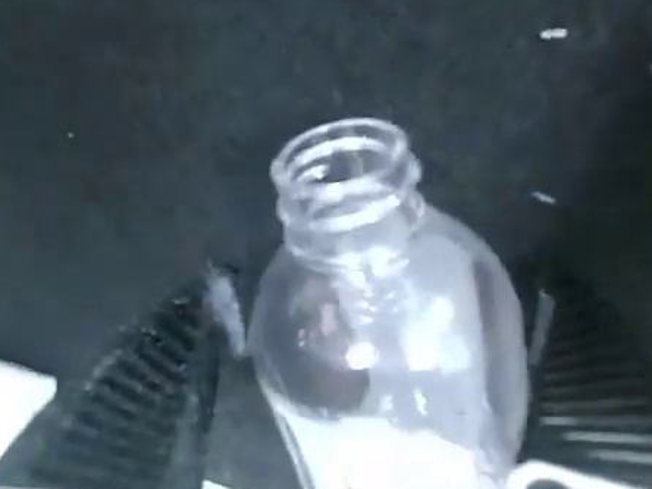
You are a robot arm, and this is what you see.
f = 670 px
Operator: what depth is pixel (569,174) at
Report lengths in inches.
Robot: 4.3
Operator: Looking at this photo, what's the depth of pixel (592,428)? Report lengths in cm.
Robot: 8.6
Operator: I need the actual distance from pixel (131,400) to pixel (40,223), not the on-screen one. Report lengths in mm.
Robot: 53
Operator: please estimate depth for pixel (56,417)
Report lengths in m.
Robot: 0.092
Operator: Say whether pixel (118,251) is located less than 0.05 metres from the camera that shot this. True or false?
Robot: False.
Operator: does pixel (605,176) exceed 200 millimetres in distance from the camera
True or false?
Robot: False.
